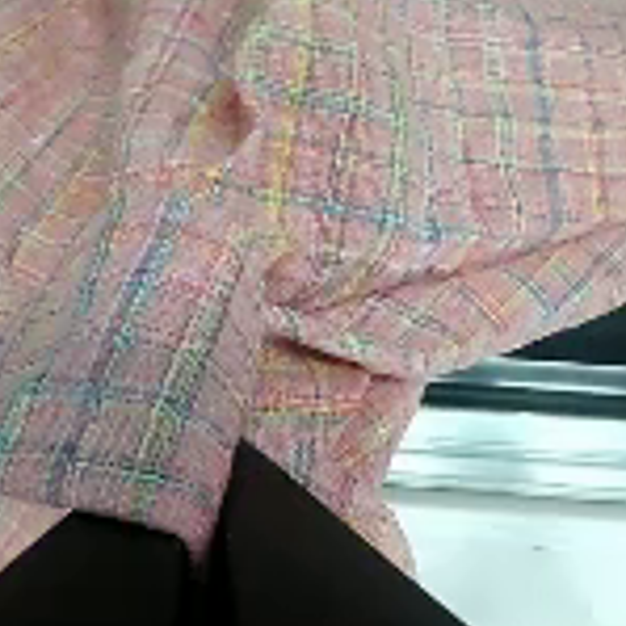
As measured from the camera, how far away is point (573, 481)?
0.442 meters

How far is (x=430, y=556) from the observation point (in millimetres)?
450

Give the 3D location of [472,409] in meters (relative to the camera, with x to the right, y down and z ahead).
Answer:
(0.070, 0.043, 0.434)

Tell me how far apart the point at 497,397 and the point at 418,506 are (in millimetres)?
62

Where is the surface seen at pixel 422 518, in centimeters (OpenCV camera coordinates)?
(4.9, 9.4, 44.6)

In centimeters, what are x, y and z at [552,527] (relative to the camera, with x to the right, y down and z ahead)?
(10.6, 9.6, 44.6)

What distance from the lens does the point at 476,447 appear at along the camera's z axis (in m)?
0.438

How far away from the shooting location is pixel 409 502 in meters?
0.445

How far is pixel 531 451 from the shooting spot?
438 millimetres

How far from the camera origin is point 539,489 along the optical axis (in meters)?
0.443

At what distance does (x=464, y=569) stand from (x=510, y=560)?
21mm

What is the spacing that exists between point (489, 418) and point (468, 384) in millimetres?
18

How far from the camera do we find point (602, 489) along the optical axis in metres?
0.443

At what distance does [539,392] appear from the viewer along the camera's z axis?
43.1cm

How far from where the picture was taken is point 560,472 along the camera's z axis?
1.446ft
